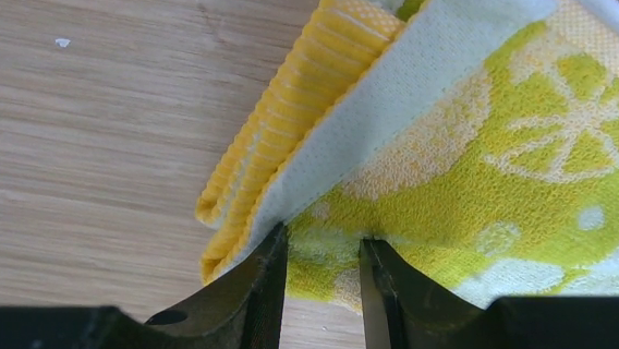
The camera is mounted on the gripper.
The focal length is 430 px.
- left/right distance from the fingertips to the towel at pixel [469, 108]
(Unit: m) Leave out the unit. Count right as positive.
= +0.042
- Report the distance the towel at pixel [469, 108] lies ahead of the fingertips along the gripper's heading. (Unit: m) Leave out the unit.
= 0.014
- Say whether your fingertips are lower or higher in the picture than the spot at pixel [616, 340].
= higher
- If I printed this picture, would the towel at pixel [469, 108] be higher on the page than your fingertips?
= yes
